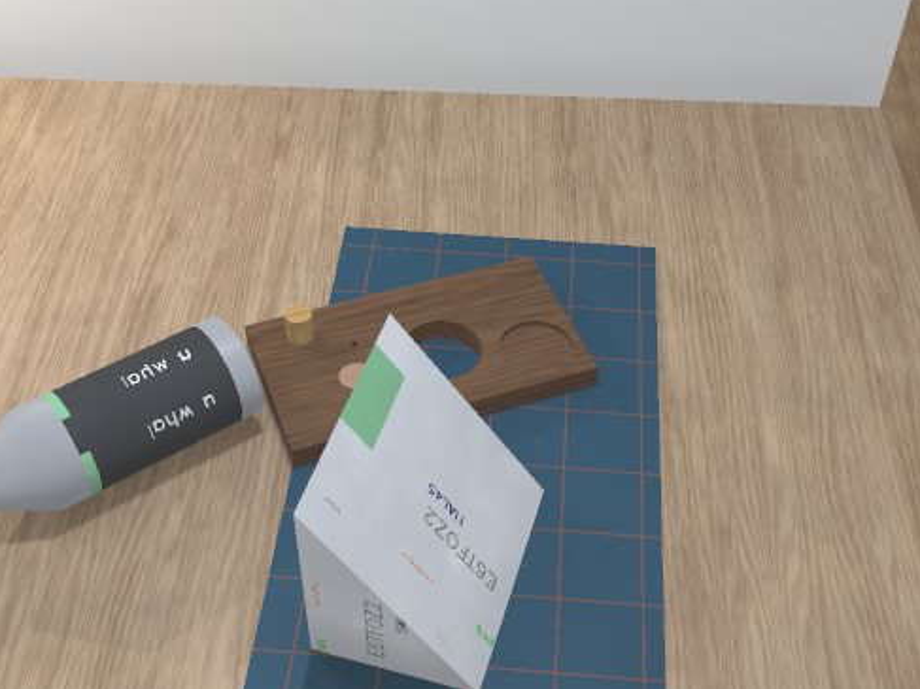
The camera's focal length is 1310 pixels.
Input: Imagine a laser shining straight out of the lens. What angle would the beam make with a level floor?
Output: about 46°
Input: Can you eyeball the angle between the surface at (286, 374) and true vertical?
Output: about 90°
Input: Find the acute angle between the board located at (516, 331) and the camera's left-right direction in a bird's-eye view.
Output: about 21°
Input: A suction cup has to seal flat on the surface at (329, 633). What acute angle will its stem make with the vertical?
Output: about 90°
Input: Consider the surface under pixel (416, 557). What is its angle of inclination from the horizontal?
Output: about 52°
